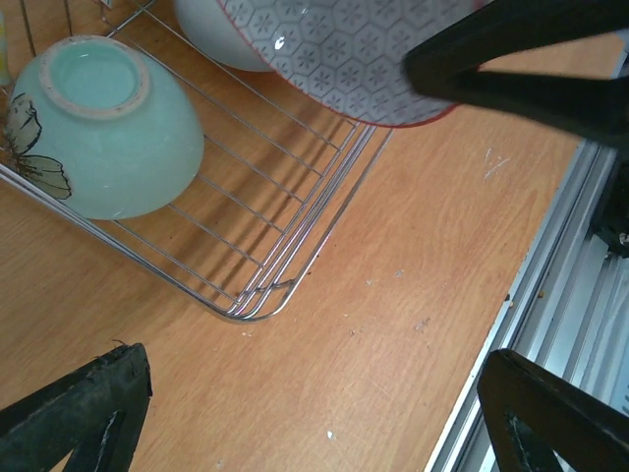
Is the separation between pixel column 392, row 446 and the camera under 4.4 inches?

No

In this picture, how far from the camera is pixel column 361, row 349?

11.6 inches

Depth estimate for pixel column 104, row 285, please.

10.1 inches

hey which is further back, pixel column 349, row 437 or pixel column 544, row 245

Pixel column 544, row 245

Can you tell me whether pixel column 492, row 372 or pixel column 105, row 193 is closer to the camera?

Pixel column 492, row 372

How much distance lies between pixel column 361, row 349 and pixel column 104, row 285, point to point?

7.4 inches

